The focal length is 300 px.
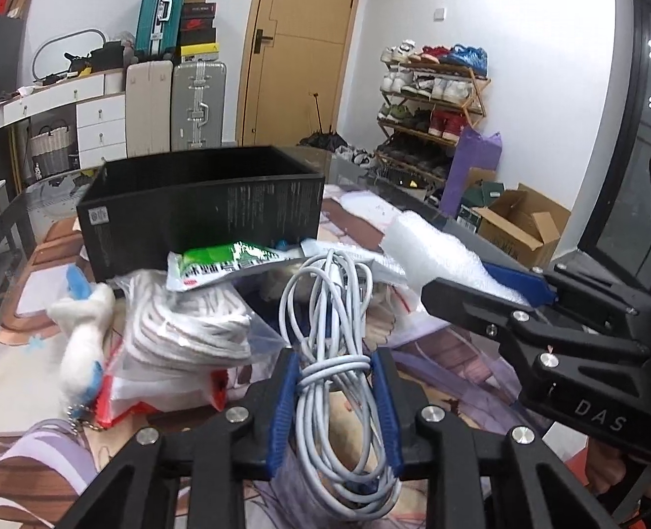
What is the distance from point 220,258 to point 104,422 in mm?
111

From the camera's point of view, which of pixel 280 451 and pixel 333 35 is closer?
pixel 280 451

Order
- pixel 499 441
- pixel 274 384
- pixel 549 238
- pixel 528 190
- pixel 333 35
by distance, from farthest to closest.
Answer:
pixel 333 35 → pixel 528 190 → pixel 549 238 → pixel 274 384 → pixel 499 441

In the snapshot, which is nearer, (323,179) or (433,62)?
(323,179)

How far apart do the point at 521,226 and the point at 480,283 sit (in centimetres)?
150.4

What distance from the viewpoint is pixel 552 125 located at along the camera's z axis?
1074 millimetres

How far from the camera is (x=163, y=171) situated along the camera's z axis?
253mm

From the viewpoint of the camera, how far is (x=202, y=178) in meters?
0.276

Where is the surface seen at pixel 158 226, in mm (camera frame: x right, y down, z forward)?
(-108, -26, 174)

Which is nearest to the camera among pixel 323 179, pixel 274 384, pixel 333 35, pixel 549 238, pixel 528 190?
pixel 274 384

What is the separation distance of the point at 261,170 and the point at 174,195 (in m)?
0.146

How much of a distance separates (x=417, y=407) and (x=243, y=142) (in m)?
2.660

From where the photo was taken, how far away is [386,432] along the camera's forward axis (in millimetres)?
82

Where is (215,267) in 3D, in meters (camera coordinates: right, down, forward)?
(-0.059, 0.001, 0.157)

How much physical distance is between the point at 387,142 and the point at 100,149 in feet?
6.389

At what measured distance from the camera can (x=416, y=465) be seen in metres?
0.063

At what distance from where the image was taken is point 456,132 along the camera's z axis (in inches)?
54.67

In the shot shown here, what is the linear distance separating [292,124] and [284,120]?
9.2 centimetres

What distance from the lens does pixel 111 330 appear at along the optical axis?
0.508 feet

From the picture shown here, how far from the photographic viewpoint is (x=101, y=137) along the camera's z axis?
4.576ft

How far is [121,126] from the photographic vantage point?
1.435m

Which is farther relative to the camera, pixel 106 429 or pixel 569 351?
pixel 106 429

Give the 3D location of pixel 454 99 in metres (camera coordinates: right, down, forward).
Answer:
(0.658, -0.866, 1.309)
